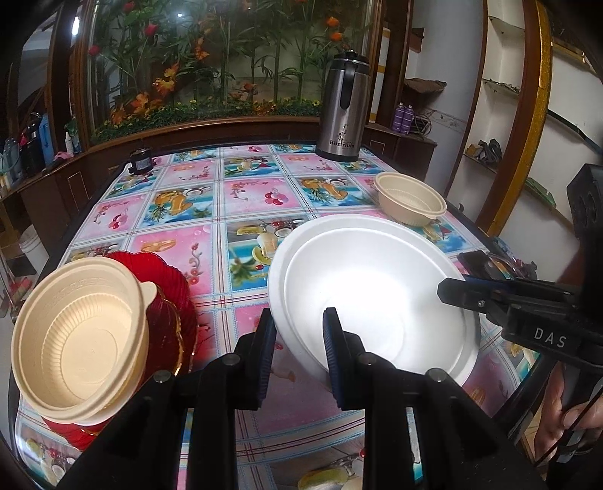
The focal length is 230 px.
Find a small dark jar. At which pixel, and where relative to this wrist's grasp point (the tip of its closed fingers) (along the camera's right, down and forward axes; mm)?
(140, 160), offset (-405, -271, 317)

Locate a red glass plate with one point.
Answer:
[169, 297]

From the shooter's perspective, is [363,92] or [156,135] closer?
[363,92]

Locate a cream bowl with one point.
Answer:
(78,339)

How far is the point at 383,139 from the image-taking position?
1.376 meters

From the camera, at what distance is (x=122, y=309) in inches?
6.04

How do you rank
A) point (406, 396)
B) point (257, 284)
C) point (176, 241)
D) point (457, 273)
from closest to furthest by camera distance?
1. point (406, 396)
2. point (457, 273)
3. point (257, 284)
4. point (176, 241)

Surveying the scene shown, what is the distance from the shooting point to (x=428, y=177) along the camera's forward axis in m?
1.598

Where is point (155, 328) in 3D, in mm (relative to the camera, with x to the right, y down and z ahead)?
(-130, 66, 170)

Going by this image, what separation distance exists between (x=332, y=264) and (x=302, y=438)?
14.2 cm

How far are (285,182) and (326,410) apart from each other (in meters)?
0.406

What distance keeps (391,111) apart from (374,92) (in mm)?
198

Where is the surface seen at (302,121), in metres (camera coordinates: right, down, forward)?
(0.011, -0.795, 1.230)

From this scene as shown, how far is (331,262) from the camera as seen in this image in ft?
0.602

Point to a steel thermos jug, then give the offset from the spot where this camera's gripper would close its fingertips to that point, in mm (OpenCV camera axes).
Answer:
(341, 109), offset (103, -405, 375)

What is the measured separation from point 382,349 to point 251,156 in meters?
0.557

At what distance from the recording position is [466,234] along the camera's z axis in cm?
39.0

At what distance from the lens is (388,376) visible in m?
0.067

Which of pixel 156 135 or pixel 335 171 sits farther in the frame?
pixel 156 135

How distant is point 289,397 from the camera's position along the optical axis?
0.533 feet

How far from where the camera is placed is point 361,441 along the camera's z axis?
13.2 centimetres
